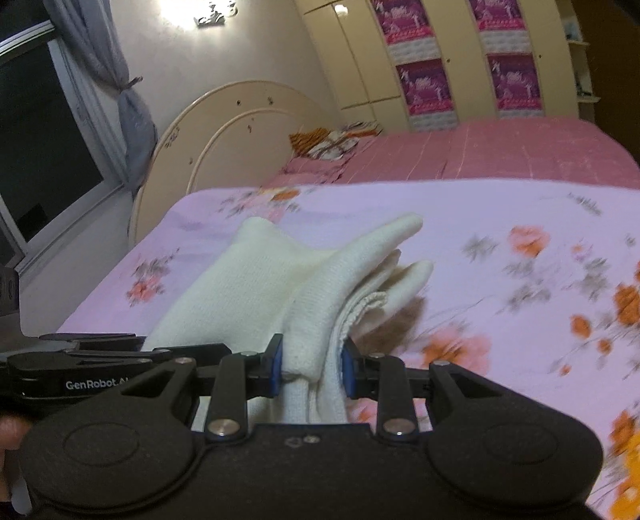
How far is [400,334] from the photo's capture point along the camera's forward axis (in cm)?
24.7

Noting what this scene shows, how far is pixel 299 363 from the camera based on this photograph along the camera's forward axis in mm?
123

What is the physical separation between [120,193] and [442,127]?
224.0 cm

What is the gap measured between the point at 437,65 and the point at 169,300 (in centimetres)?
234.4

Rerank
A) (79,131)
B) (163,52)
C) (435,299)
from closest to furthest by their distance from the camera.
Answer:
(435,299) < (79,131) < (163,52)

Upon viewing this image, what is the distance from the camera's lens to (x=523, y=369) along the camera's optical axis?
0.175m

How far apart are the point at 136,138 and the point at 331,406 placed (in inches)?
48.50

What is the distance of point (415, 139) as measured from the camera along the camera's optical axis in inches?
63.64

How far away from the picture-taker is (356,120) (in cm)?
229.9

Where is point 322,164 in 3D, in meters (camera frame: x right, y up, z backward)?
(0.045, 0.612, -1.605)

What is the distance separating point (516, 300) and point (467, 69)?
2283 millimetres

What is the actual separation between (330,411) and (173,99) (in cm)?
148.9

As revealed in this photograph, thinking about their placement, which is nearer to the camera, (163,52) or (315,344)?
(315,344)

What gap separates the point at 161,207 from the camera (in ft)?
3.597

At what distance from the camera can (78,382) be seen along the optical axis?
10.6 centimetres

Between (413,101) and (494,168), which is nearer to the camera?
(494,168)

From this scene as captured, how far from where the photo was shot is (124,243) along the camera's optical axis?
106.8 cm

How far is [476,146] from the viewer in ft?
3.797

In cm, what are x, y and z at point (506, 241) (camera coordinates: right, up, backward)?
(20.9, 3.5, -27.8)

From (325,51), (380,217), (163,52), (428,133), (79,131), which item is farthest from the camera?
(325,51)

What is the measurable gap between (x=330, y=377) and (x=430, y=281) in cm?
18.9

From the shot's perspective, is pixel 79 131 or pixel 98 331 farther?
pixel 79 131

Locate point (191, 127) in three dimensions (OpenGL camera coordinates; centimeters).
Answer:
(-56.1, 66.8, -117.5)
